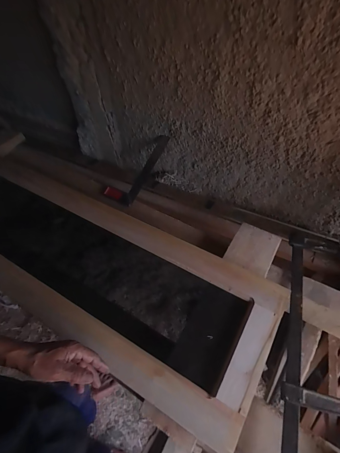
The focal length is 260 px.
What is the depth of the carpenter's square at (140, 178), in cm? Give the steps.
Endpoints: (170, 137), (109, 198)
Actual size ~ 31.4 cm
Size in the image = sqrt((170 - 109)**2 + (198 - 137)**2) = 86 px
Depth = focal length * actual size / size in the image = 260 * 31.4 / 86 = 94.9 cm
